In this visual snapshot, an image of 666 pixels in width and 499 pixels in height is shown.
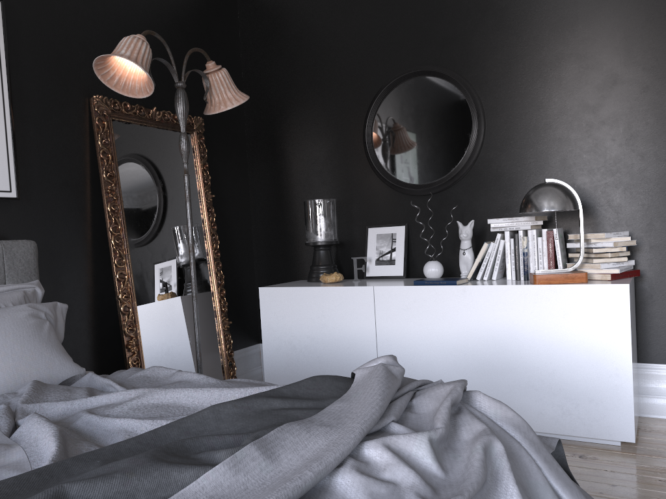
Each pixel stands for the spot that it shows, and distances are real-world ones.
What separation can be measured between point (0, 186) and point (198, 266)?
148cm

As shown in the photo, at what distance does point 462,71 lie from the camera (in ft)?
13.1

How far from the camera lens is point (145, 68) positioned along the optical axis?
2993 mm

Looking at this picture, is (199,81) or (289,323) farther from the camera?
(199,81)

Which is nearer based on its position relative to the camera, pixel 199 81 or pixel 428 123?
pixel 428 123

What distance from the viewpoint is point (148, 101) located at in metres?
4.03

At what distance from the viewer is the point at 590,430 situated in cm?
313

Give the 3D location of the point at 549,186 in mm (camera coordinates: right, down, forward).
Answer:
(1196, -413, 3179)

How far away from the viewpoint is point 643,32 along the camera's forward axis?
11.3ft

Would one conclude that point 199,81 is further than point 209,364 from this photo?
Yes

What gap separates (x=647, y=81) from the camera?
3.46 metres

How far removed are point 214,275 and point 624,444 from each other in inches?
114

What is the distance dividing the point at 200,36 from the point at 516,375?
11.2 ft

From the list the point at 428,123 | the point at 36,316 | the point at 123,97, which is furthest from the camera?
the point at 428,123

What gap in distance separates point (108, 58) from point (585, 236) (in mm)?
2789

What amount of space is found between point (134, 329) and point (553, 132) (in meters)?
2.98

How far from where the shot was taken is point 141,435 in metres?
1.47

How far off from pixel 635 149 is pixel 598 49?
2.19 ft

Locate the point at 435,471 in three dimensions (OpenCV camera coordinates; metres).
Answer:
(0.25, 0.52, 1.42)

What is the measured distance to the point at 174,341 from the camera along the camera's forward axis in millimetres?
3954

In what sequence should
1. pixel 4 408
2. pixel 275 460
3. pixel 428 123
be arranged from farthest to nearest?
pixel 428 123 > pixel 4 408 > pixel 275 460

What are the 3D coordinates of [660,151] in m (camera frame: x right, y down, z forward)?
(1.96, -0.65, 3.45)

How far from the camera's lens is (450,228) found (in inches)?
162
